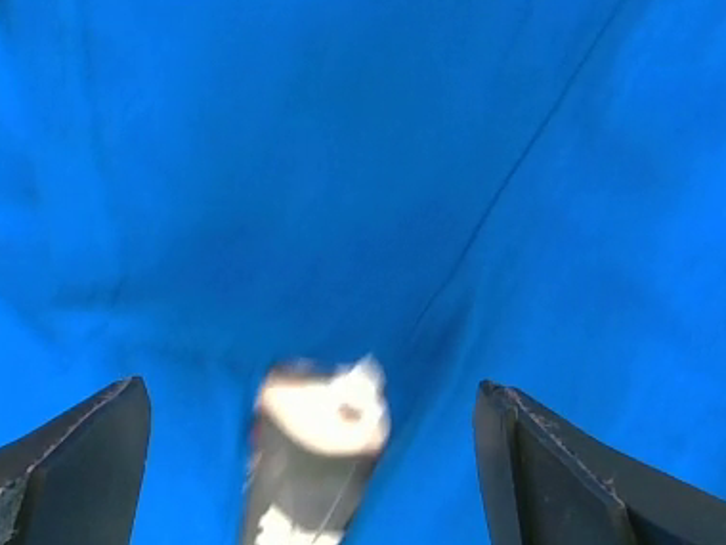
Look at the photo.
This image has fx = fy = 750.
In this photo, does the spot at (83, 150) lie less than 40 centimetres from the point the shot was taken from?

yes

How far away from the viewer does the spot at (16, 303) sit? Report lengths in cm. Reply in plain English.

Measured from the camera, the spot at (16, 303) is 20.2 centimetres away.

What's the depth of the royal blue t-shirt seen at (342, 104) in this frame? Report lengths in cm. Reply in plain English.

The royal blue t-shirt seen at (342, 104) sits 19.2 centimetres from the camera.

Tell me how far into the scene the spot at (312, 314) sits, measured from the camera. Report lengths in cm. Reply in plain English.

The spot at (312, 314) has a depth from the camera of 19.9 centimetres.

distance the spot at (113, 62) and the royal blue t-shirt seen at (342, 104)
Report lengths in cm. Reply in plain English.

The straight-line distance between the spot at (113, 62) and the royal blue t-shirt seen at (342, 104) is 6.0 centimetres.

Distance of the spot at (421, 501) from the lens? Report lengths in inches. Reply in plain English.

The spot at (421, 501) lies at roughly 8.0 inches from the camera.

